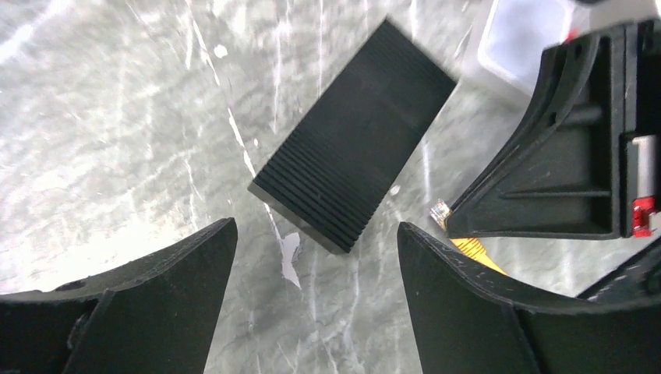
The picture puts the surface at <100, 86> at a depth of 18 centimeters.
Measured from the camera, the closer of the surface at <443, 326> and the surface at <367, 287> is the surface at <443, 326>.
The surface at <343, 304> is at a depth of 21 centimeters.
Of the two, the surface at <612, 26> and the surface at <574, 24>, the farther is the surface at <574, 24>.
